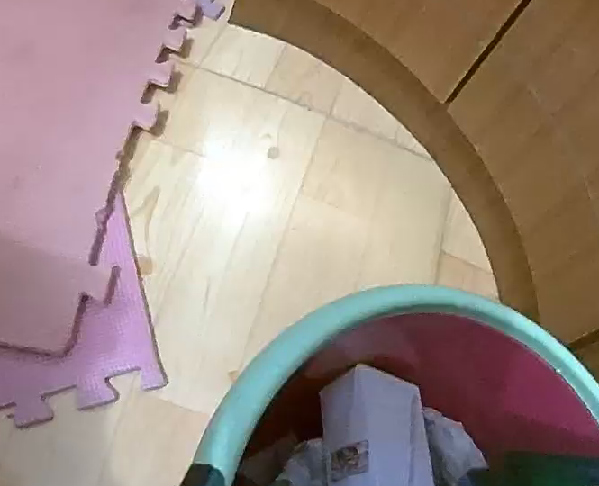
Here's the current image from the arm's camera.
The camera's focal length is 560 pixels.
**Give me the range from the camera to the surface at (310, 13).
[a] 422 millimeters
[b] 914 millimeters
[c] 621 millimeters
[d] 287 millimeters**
[c] 621 millimeters

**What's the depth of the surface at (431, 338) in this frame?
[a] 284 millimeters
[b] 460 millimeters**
[a] 284 millimeters

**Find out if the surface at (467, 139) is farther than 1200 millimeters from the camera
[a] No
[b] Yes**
[a] No

